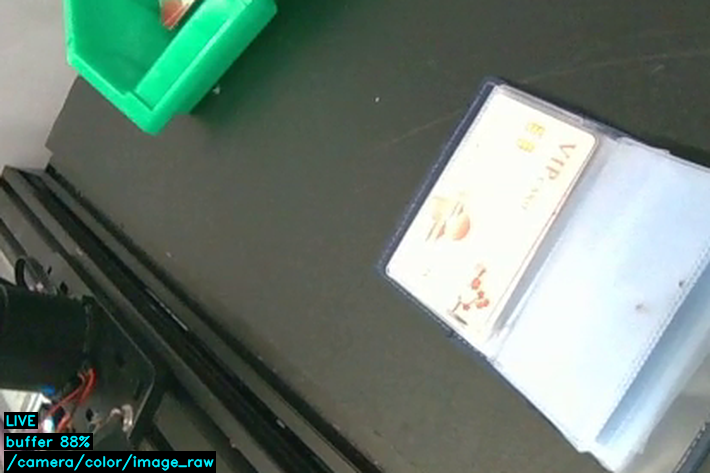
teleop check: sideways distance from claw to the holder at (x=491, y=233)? Just about 1.8 cm to the right.
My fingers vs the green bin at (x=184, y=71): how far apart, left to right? Best guess: 16.2 cm to the left.
